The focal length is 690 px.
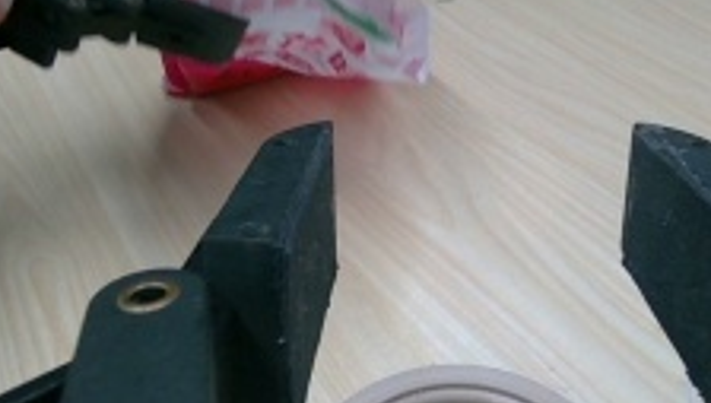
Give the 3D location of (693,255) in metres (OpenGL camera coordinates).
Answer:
(0.040, -0.007, -0.080)

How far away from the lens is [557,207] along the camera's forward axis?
1.089 feet

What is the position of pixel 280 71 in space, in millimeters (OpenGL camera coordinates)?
(-45, 80, -424)

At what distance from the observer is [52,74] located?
0.439 m

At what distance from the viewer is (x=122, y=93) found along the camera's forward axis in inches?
16.58

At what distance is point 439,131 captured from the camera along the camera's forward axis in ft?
1.248

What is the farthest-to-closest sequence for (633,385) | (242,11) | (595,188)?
1. (595,188)
2. (242,11)
3. (633,385)

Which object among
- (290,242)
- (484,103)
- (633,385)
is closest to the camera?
(290,242)

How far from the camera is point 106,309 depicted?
7.0 cm

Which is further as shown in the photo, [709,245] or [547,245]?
[547,245]

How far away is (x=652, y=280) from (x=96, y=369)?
69 millimetres

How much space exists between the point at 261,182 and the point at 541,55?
1.256ft

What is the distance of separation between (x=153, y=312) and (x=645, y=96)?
38.7 cm

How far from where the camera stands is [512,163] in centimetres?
35.8

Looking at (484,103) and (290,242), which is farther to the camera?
(484,103)

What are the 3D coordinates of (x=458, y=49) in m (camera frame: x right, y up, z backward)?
(0.068, 0.100, -0.444)

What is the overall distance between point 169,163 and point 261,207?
30.5 centimetres

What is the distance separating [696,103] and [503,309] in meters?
0.202

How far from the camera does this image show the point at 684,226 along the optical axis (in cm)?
8.2

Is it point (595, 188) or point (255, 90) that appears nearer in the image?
point (595, 188)

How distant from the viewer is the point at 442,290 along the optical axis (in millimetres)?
300

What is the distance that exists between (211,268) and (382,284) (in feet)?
0.765

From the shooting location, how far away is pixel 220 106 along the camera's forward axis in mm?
406
